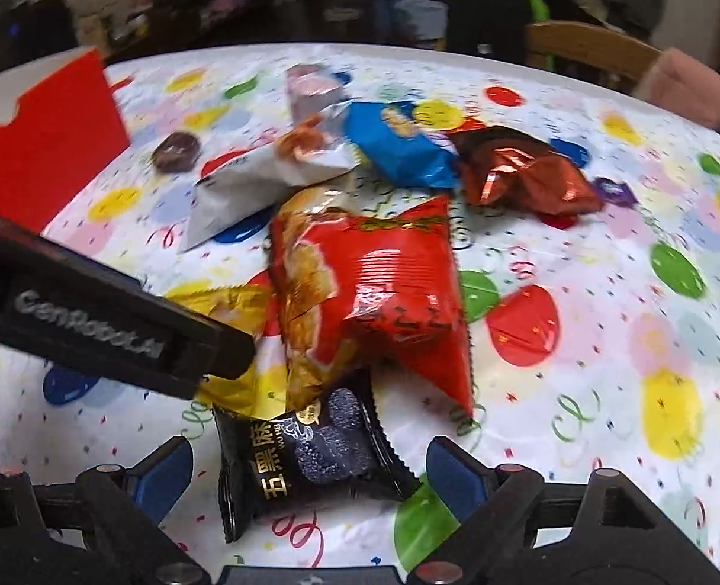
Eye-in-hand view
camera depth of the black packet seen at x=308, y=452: 145 mm.
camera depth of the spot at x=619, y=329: 206 mm.
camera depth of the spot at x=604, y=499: 73 mm.
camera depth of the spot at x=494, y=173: 244 mm.
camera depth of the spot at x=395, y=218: 179 mm.
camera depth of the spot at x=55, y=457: 166 mm.
